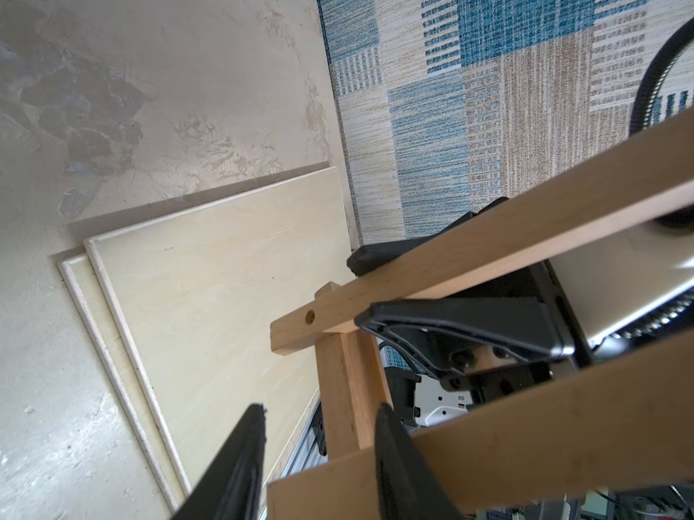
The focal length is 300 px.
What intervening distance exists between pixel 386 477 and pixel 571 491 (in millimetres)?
43

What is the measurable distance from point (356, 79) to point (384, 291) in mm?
638

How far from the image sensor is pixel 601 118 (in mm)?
529

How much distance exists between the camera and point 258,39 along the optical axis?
36.7 centimetres

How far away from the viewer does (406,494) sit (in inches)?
2.77

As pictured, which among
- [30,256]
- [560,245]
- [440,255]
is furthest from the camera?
[30,256]

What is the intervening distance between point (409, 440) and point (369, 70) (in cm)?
69.2

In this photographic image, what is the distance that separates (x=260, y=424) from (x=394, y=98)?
669 mm

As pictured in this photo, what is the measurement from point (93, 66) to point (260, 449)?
262 mm

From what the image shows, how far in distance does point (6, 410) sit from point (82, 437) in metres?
0.047

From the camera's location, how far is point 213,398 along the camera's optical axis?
0.276 m

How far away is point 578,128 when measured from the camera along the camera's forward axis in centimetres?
54.4

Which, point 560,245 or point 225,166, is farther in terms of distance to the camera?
point 225,166

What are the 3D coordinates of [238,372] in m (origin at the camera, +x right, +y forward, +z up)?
(-0.116, 0.306, -0.111)

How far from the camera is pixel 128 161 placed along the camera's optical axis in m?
0.214

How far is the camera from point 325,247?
0.513 m

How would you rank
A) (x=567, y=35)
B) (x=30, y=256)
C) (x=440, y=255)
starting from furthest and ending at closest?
(x=567, y=35)
(x=30, y=256)
(x=440, y=255)

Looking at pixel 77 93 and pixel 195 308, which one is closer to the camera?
pixel 77 93

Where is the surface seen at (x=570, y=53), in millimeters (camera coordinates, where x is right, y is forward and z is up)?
(368, 511, 322)

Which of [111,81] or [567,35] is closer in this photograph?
[111,81]

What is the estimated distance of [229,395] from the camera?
0.963 feet

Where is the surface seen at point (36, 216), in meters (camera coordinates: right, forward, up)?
(-0.188, 0.163, 0.025)

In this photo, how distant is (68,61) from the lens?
17.9 centimetres
